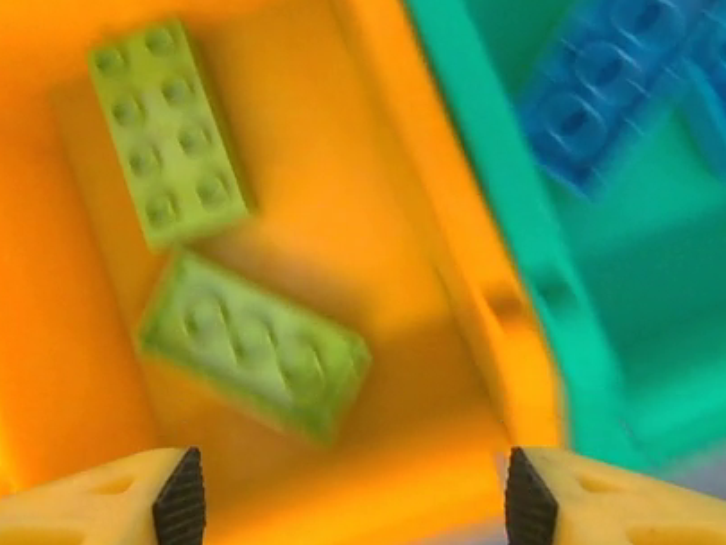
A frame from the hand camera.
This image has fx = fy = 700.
Which side of the blue brick @ x=610, y=74 needs a block so the long lime green brick @ x=271, y=355 can't slide sideways into it, right or left, from the camera's view? Left
If a hand at the photo's centre reaches for the blue brick @ x=610, y=74, does it go right or left? Right
